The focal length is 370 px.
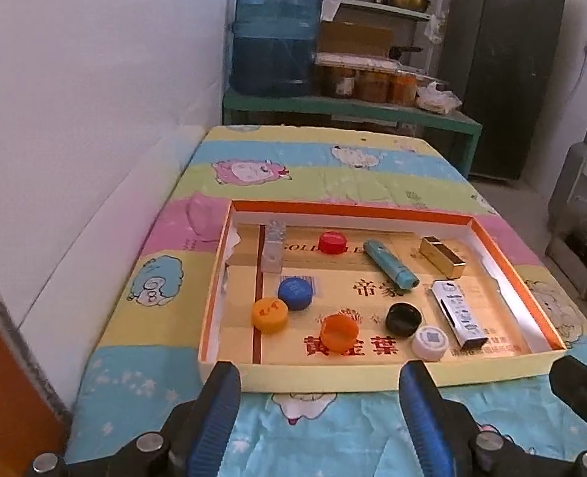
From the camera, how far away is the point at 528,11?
1.522 metres

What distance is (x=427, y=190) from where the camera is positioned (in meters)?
0.574

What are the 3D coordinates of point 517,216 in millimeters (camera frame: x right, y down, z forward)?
(1223, -144, 1781)

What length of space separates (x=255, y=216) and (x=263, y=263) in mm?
96

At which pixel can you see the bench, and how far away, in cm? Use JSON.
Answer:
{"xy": [327, 456], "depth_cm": 20.8}

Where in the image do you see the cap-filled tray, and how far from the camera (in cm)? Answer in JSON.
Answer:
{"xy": [388, 374], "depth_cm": 23.9}

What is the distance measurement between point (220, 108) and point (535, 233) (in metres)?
1.616

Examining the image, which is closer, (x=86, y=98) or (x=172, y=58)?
(x=86, y=98)

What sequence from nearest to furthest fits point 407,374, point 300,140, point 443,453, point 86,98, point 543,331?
point 443,453
point 407,374
point 86,98
point 543,331
point 300,140

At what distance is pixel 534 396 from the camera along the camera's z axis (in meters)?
0.245

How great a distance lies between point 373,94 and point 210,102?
1.794 ft

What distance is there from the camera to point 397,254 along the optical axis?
0.404 metres

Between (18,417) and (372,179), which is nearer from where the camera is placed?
(18,417)

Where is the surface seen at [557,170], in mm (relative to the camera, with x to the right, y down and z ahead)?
(1637, -471, 1890)

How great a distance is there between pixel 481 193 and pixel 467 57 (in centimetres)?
81.2

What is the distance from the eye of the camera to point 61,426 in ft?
0.673

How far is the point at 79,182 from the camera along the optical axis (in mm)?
259

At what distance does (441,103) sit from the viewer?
1079mm

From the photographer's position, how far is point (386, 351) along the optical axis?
28.6 cm
